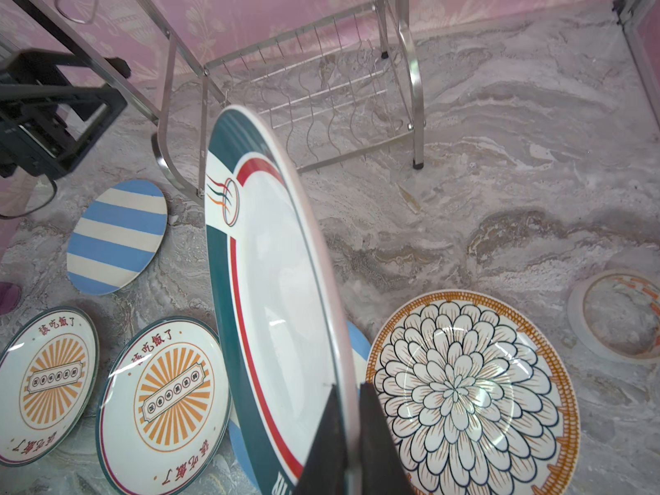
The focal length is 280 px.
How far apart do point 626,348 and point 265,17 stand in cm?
70.9

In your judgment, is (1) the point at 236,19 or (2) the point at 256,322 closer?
(2) the point at 256,322

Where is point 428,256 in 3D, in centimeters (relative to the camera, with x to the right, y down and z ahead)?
(13.3, 1.1, 36.6)

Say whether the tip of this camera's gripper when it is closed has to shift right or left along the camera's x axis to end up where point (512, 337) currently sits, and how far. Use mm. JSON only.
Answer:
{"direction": "right", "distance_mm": 195}

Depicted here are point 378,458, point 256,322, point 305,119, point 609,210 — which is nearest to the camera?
point 378,458

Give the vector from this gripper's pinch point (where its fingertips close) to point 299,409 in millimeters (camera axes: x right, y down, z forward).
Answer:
(-22, 35, 62)

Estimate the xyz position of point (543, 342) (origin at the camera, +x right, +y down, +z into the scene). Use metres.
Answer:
(0.219, 0.091, 0.270)

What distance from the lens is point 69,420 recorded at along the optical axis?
421 mm

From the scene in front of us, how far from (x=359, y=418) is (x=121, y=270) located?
55.8 centimetres

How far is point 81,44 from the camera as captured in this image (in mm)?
279

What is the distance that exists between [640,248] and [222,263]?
0.45 meters

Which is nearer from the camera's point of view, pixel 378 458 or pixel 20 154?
pixel 378 458

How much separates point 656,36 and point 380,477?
2.260 feet

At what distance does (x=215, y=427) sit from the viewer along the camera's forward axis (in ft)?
1.19

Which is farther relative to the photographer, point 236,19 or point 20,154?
point 236,19

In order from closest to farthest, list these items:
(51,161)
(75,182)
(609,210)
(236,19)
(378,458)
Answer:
(378,458) < (51,161) < (609,210) < (236,19) < (75,182)

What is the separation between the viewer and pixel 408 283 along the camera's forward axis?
14.29 inches

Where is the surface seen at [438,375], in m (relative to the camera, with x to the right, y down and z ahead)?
(0.128, 0.140, 0.320)

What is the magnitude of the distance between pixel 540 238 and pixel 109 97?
0.48m

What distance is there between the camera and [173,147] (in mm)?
570

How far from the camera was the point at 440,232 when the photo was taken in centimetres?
37.1

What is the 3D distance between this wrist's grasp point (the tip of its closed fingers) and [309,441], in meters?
0.07

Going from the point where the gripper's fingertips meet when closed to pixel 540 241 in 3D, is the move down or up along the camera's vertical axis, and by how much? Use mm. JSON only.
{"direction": "up", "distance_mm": 56}

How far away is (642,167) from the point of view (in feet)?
1.06

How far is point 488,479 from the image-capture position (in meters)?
0.27

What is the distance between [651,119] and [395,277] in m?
0.40

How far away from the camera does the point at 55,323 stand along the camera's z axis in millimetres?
489
